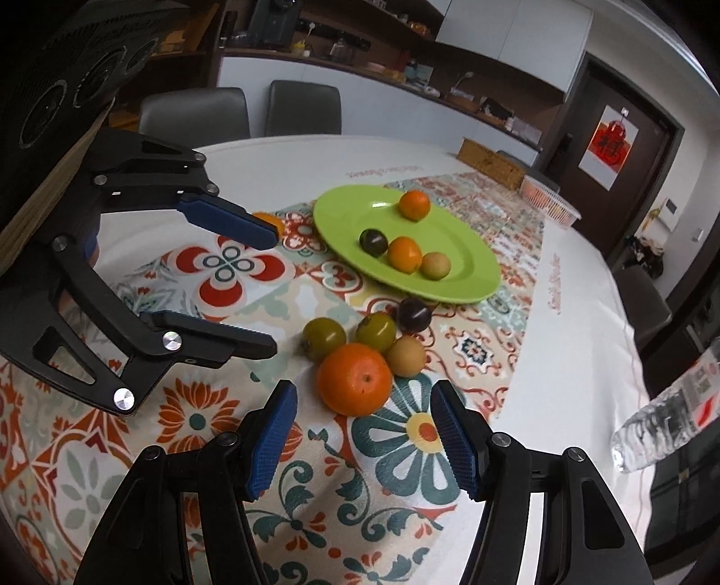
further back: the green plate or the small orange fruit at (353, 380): green plate
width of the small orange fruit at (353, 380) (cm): 4.0
